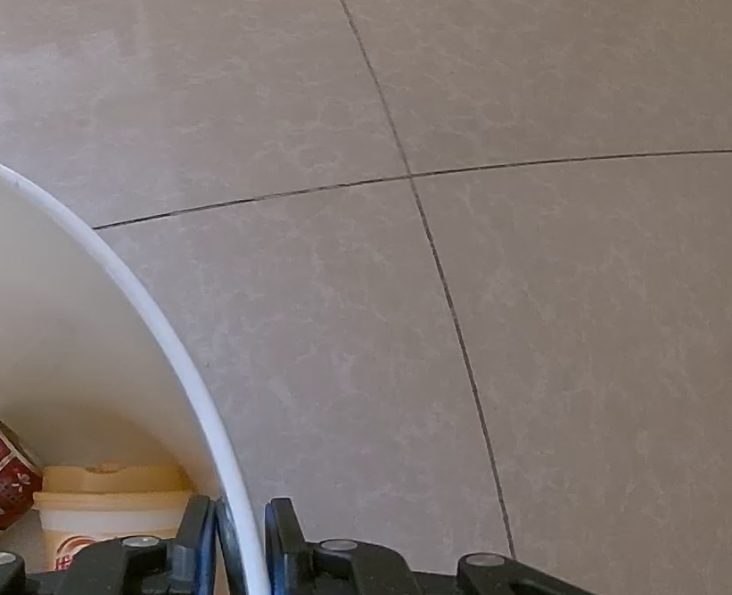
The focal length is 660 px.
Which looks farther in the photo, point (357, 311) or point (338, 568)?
point (357, 311)

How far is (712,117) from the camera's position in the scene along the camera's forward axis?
1.575 ft

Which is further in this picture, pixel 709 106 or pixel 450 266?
pixel 709 106

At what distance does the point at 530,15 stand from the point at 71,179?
1.228 feet

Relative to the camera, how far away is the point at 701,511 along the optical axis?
1.201 feet

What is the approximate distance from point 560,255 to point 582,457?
127 mm

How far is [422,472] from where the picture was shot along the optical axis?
1.156 feet

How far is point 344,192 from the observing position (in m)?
0.41

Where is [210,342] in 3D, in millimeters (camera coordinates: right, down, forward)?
(-88, 25, 362)

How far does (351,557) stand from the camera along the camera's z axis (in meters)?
0.09

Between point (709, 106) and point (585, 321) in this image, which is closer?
point (585, 321)

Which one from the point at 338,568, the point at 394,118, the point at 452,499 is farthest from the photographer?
the point at 394,118

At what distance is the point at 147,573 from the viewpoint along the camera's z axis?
0.08m

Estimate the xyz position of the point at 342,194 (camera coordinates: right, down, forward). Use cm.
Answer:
(-1.3, -6.4, 40.5)

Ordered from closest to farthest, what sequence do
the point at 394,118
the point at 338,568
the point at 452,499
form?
the point at 338,568, the point at 452,499, the point at 394,118

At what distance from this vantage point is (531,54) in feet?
1.55

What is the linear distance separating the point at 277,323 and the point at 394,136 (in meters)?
0.15

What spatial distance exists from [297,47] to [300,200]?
0.426 ft

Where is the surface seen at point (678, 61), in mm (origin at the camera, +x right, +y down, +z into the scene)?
(277, -206, 498)

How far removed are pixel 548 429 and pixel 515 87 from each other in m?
0.24

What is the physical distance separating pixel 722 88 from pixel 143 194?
484mm

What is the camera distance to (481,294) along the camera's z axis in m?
0.39

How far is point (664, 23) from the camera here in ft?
1.69
